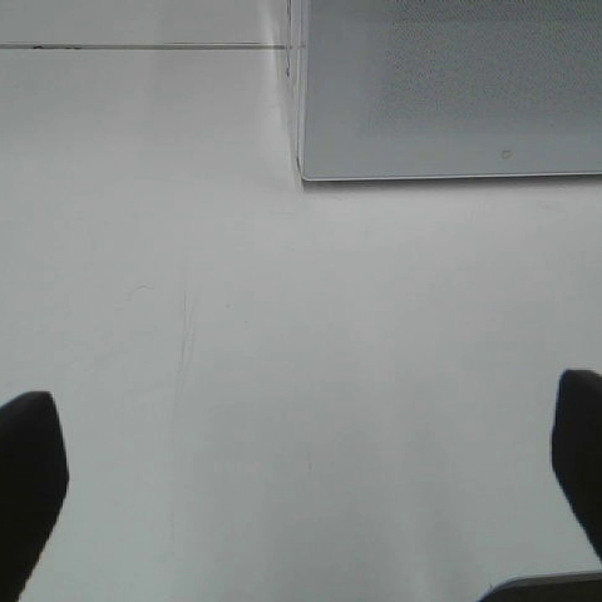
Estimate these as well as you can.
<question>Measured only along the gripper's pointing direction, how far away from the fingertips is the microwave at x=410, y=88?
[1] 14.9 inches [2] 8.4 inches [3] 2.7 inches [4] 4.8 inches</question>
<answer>1</answer>
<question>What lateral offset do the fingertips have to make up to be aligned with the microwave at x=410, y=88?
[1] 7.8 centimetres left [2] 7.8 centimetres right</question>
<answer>2</answer>
